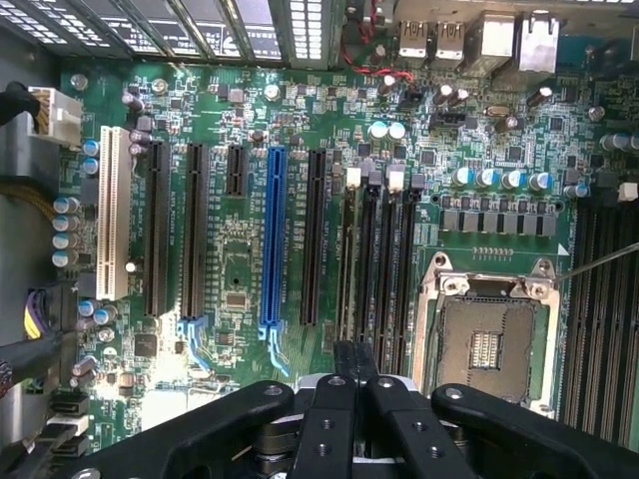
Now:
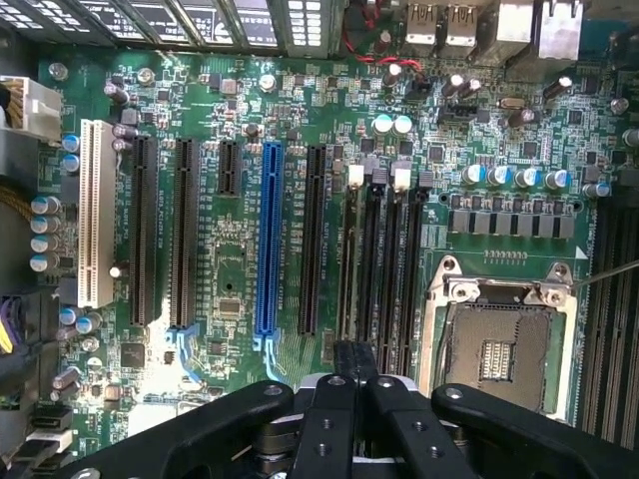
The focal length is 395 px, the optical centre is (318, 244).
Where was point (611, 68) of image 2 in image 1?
[589, 79]
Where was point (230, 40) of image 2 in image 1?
[237, 53]
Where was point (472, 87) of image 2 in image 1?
[460, 96]
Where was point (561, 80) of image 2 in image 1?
[542, 90]
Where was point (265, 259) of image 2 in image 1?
[269, 256]
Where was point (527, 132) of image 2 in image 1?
[512, 137]
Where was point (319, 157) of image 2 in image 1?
[320, 160]
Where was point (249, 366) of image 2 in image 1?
[254, 355]
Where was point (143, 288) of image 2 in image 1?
[156, 282]
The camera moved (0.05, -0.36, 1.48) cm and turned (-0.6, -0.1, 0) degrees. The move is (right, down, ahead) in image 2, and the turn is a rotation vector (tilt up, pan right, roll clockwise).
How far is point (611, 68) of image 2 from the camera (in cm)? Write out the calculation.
In image 1: (589, 79)
Lens distortion: small
With the camera's turn undone = (589, 79) rotated by (0.6, 0.1, 0) degrees = (591, 74)
Disparity in x = 591 - 611 = -20 px
Pixels from centre = 591 - 318 = 273 px
Depth = (focal length * move right - pixels from centre * move ahead) / disparity = (395 * 0.05 - 273 * 1.48) / (-20) = (19.75 - 404.04) / (-20) = -384.29 / (-20) = 19.2 cm
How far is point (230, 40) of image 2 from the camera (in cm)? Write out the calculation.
In image 1: (237, 53)
Lens distortion: small
With the camera's turn undone = (237, 53) rotated by (0.6, 0.1, 0) degrees = (237, 48)
Disparity in y = 48 - 40 = 8 px, too small to triangulate
Estimated depth: about 18.2 cm
